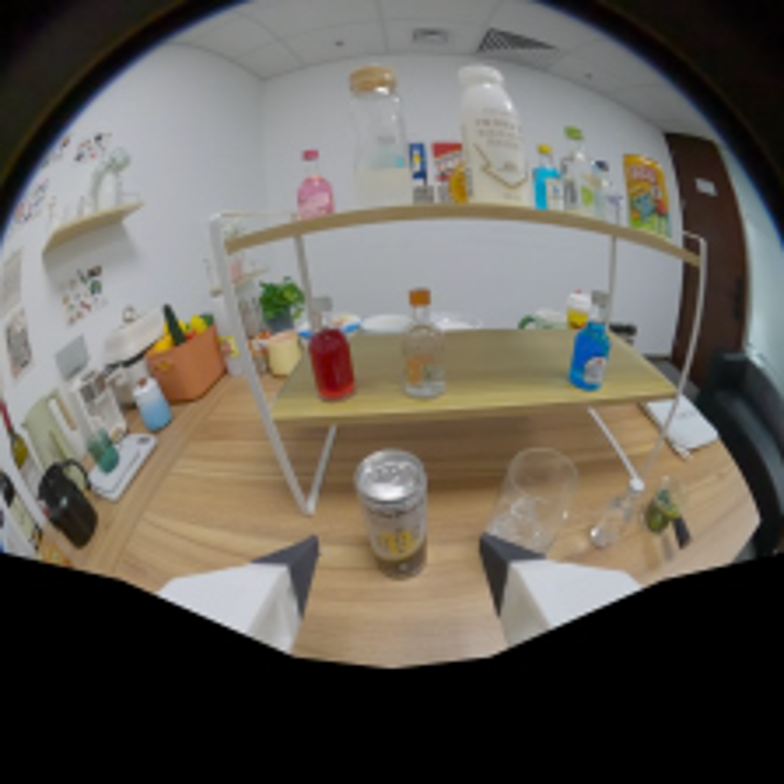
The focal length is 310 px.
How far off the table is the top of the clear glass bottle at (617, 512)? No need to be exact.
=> 99mm
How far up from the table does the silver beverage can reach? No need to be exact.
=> 145mm
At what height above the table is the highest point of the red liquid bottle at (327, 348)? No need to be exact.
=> 225mm
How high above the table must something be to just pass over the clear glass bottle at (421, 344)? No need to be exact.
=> 251mm
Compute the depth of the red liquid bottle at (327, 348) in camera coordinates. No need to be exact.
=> 265mm
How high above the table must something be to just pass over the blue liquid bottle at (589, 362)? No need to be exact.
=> 243mm
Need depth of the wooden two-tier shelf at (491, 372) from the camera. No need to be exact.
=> 316mm
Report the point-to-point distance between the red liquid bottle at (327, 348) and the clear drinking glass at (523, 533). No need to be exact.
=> 232mm
